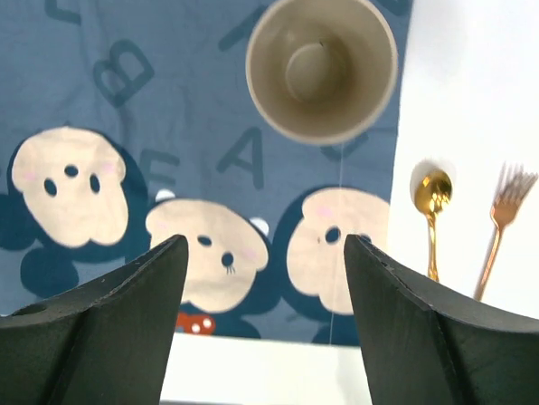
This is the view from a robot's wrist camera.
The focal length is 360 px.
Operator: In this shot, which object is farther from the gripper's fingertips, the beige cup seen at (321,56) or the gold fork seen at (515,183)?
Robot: gold fork
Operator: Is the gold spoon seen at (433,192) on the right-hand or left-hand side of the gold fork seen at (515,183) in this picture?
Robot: left
